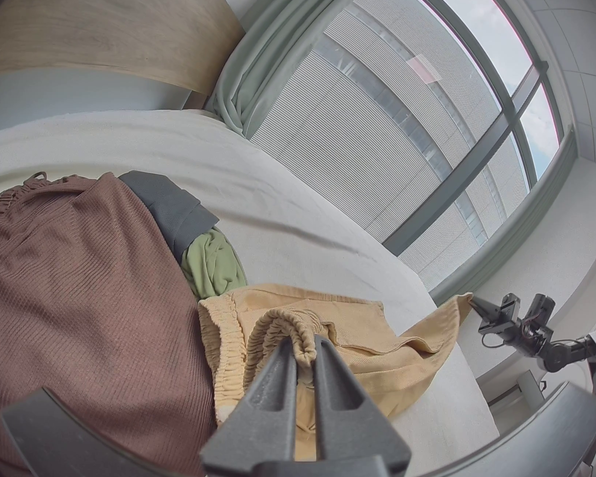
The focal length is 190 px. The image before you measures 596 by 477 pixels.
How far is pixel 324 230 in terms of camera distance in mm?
644

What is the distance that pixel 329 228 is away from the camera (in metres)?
0.706

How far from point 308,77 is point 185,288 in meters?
1.191

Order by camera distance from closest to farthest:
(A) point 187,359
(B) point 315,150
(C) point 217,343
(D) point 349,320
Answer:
(A) point 187,359, (C) point 217,343, (D) point 349,320, (B) point 315,150

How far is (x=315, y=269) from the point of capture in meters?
0.421

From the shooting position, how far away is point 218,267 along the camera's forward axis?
20.6cm

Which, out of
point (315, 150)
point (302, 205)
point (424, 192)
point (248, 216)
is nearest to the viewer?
point (248, 216)

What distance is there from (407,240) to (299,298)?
4.333ft

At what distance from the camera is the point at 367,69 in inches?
32.74

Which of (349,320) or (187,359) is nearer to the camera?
(187,359)

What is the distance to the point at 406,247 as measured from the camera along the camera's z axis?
1.347m

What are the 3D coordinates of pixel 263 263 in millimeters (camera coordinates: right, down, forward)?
(-59, 44, 325)

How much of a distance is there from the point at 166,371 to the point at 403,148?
144.6 cm

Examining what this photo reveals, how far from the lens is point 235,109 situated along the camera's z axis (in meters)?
0.835

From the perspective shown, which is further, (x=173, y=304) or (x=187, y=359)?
(x=173, y=304)

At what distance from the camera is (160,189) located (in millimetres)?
205

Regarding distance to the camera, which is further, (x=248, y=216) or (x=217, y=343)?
(x=248, y=216)

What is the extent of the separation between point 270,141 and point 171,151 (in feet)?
2.589

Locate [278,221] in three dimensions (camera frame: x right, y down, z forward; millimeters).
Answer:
(-48, -42, 463)

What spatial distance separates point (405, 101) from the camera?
0.924m

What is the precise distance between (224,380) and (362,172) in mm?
1275

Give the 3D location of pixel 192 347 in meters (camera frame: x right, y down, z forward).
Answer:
(-0.091, 0.093, 0.136)

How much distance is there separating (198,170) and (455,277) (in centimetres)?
202.7
